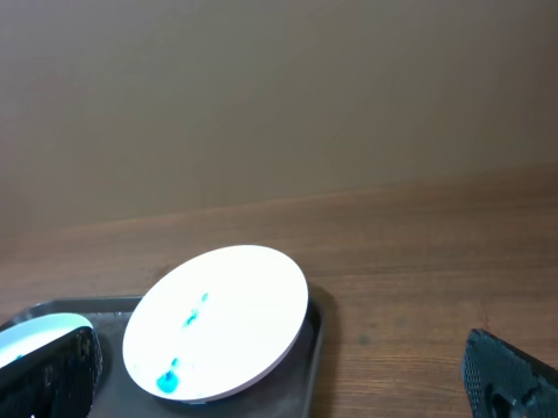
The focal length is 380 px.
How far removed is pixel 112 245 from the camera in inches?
25.22

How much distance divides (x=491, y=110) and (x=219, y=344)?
47.0 cm

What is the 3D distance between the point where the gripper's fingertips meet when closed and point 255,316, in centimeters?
29.0

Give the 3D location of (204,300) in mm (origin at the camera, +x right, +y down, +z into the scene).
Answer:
(-81, 98, 407)

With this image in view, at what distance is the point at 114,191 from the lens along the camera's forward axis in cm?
70.8

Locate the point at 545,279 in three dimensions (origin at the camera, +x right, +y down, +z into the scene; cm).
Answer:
(24.5, 6.5, 34.2)

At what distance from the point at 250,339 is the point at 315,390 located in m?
0.08

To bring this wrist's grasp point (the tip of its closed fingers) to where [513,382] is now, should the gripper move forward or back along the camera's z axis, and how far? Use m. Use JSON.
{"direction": "back", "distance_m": 0.020}

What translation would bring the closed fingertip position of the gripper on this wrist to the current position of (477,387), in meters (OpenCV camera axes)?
(0.046, 0.008, -0.007)

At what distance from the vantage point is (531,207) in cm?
44.9

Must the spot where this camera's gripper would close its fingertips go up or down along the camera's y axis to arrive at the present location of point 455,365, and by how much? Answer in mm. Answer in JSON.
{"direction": "down", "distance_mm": 85}

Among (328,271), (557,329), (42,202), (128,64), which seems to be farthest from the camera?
(42,202)

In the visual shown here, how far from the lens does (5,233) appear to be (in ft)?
2.68

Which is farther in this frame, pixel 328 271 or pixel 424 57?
pixel 424 57

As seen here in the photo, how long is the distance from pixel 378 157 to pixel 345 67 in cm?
14.3

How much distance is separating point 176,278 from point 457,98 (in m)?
0.44

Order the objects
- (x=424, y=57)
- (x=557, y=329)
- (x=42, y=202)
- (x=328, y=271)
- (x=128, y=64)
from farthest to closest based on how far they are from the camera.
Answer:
1. (x=42, y=202)
2. (x=128, y=64)
3. (x=424, y=57)
4. (x=328, y=271)
5. (x=557, y=329)

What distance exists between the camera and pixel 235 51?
0.55m

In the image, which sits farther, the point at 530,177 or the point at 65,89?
the point at 65,89

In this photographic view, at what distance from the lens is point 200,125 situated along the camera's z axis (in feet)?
2.01

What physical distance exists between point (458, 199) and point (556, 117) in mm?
176

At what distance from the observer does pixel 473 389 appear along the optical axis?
0.09 meters

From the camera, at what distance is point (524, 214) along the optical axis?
43.9 centimetres

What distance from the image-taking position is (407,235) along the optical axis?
1.509 feet

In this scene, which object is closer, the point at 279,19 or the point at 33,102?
the point at 279,19

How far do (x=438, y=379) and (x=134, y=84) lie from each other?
22.70 inches

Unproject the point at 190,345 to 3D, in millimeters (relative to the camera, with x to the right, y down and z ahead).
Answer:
(-85, 131, 362)
